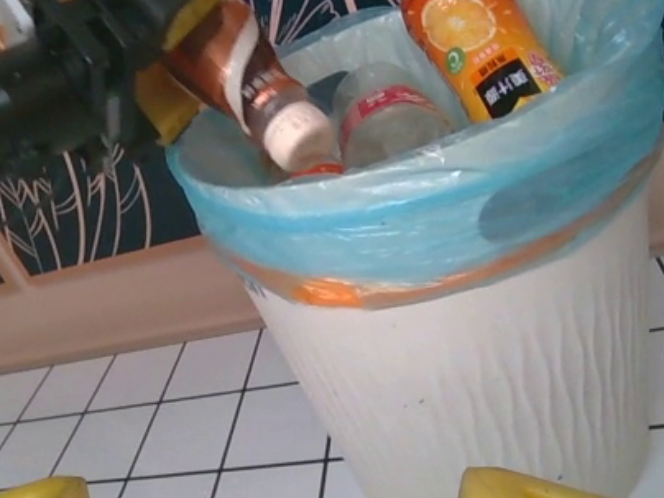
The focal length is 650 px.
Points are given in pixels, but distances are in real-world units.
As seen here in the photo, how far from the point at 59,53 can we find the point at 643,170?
10.74 inches

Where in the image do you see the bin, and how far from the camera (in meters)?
(474,345), 0.332 meters

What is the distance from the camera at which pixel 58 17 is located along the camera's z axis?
27.8 cm

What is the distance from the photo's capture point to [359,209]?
0.927 ft

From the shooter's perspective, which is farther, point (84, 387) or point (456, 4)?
point (84, 387)

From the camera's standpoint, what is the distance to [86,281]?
2.560 feet

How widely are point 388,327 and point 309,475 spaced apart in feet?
0.844

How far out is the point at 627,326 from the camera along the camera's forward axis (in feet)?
1.194

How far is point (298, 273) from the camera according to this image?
1.036 ft

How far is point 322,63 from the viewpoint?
48.4 centimetres

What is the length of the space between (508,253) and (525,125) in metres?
0.057

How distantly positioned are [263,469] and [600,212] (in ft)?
1.224

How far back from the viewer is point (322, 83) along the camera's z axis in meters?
0.487

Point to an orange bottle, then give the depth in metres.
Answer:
(480,32), 0.392 metres

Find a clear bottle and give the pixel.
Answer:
[390,114]

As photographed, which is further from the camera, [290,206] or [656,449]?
[656,449]

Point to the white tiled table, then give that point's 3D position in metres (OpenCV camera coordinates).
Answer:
[143, 442], at (-0.188, 0.194, 0.627)

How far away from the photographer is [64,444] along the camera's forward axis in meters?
0.662

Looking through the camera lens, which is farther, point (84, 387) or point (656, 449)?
point (84, 387)

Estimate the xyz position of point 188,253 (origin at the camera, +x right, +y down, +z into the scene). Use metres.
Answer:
(-0.167, 0.006, 0.740)

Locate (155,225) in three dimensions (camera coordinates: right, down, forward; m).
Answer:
(-0.201, -0.026, 0.723)
